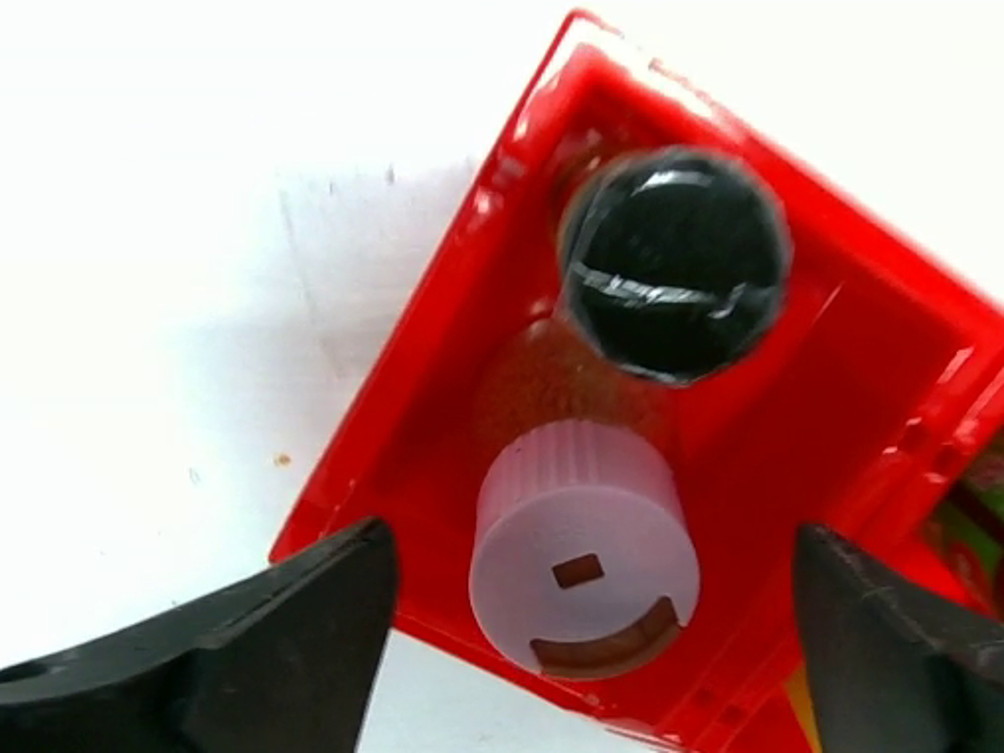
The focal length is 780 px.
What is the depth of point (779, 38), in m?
0.22
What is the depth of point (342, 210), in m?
0.23
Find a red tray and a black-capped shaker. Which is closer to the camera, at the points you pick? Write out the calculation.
Red tray: pixel (870, 386), depth ≈ 20.3 cm
Black-capped shaker: pixel (670, 263), depth ≈ 13.1 cm
Compare the depths: 13.1 < 20.3
Answer: black-capped shaker
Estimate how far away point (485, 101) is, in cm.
21.9
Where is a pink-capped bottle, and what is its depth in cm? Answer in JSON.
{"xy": [574, 574], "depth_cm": 15.2}
